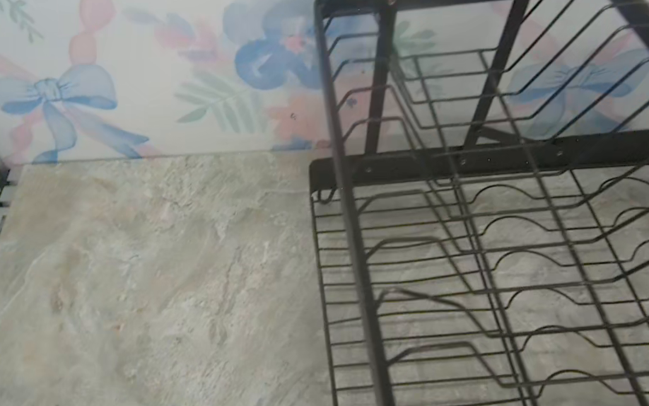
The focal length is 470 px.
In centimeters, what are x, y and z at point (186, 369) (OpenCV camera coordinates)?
(-12.6, 14.0, 42.5)

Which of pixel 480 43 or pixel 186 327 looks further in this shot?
pixel 480 43

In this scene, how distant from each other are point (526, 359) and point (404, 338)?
0.103m

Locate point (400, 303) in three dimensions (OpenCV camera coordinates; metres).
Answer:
(0.068, 0.087, 0.464)

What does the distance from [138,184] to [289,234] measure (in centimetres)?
18.6

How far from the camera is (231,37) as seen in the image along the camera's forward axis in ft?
1.471

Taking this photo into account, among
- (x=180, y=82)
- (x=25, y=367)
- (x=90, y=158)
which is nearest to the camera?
(x=25, y=367)

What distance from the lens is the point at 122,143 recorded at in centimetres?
54.7

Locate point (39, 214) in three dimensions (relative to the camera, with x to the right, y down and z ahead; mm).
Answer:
(-320, 12, 502)

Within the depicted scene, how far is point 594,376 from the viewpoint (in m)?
0.436

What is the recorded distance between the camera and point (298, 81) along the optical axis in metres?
0.503

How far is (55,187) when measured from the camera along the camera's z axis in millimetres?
522

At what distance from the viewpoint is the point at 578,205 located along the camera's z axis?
0.513 metres

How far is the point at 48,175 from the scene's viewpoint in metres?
0.529

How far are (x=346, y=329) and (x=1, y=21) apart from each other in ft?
1.387

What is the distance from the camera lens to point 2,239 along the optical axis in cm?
48.4

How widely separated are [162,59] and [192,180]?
132 millimetres

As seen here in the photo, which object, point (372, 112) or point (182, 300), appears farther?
point (182, 300)

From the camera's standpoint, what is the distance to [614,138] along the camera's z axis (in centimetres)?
50.0

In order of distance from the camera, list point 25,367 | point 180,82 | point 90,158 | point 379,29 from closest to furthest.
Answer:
point 379,29
point 25,367
point 180,82
point 90,158

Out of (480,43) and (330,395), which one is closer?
(330,395)

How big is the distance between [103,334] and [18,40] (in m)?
0.280

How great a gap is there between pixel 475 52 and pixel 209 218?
321 millimetres
